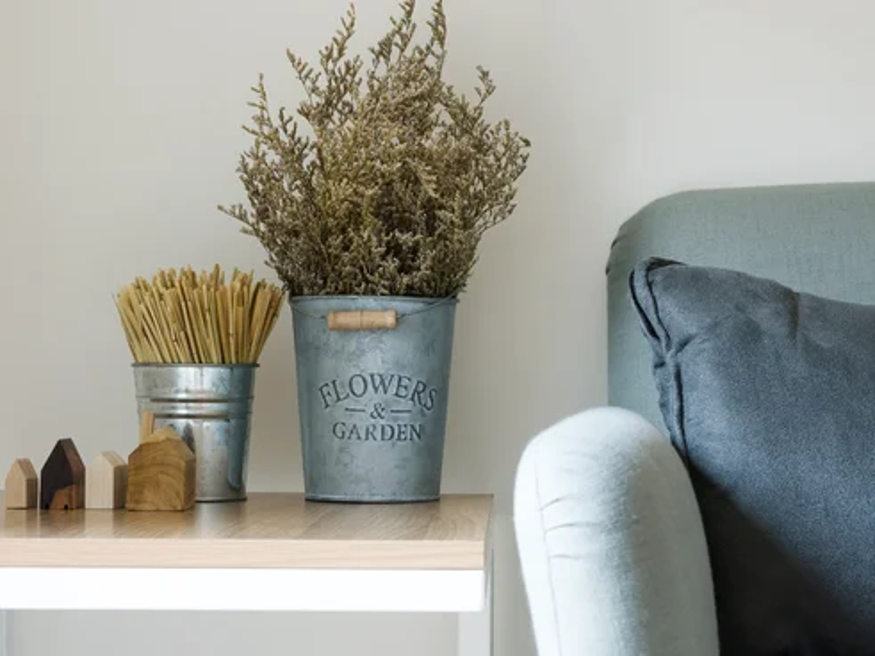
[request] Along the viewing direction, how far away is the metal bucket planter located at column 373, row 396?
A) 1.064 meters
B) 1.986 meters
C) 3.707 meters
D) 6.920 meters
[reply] B)
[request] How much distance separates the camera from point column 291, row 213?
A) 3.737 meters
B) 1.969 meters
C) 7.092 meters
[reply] B)
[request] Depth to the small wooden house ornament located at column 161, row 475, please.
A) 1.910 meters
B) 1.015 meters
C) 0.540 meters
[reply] A)
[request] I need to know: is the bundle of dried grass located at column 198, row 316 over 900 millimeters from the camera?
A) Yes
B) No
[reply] A)
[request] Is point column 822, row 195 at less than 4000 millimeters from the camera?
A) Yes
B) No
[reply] A)
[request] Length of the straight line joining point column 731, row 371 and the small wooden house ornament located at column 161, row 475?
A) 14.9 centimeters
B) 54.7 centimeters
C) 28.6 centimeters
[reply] B)
